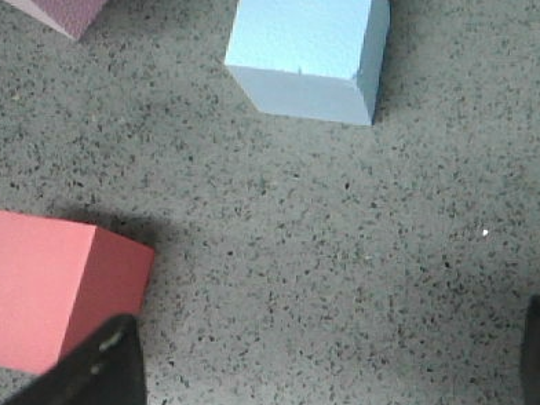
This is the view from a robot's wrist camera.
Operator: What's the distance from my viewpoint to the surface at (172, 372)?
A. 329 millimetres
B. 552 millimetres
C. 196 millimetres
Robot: A. 329 millimetres
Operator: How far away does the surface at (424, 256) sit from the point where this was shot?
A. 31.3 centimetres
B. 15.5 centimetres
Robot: A. 31.3 centimetres
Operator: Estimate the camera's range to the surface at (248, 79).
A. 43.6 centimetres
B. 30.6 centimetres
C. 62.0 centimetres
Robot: B. 30.6 centimetres
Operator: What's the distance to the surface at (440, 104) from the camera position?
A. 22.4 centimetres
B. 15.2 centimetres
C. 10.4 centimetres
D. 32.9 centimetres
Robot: D. 32.9 centimetres
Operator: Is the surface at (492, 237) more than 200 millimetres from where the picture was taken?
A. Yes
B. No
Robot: A. Yes
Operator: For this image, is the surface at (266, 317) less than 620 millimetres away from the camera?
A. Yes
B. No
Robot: A. Yes
